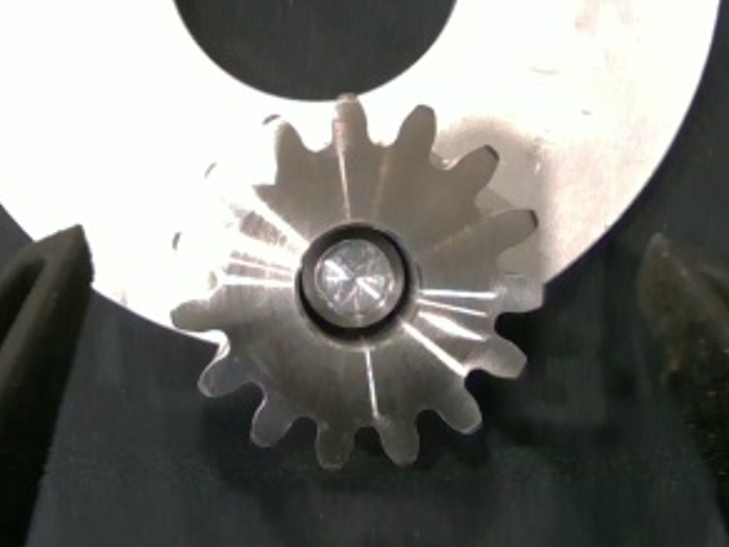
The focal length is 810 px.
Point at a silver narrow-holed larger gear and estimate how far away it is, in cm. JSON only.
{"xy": [358, 300], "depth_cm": 10.7}
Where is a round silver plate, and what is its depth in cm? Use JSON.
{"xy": [96, 113], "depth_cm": 13.7}
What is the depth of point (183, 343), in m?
0.145
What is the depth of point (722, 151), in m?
0.143
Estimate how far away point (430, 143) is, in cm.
11.1
